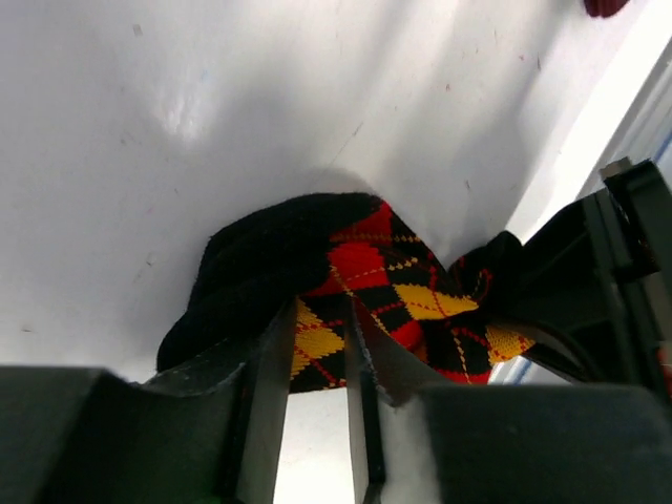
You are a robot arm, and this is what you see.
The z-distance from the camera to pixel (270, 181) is 126 mm.
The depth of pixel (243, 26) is 101 mm.
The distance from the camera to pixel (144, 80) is 94 mm.
